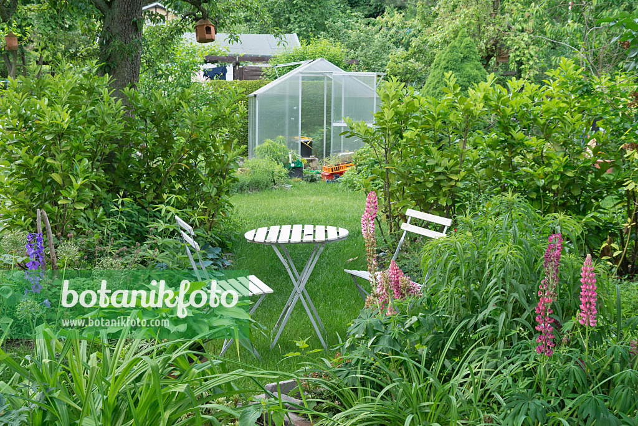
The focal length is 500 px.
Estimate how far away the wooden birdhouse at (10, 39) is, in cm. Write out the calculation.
Edges: (11, 31), (11, 50)
True span ≈ 25.2 cm
Span in pixels = 50 - 31 = 19 px
Distance from the camera = focal length * true span / span in pixels = 500 * 25.2 / 19 = 663.2 cm
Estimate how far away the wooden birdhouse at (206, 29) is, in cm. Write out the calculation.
Edges: (205, 19), (205, 42)
True span ≈ 29.3 cm
Span in pixels = 42 - 19 = 23 px
Distance from the camera = focal length * true span / span in pixels = 500 * 29.3 / 23 = 637.0 cm
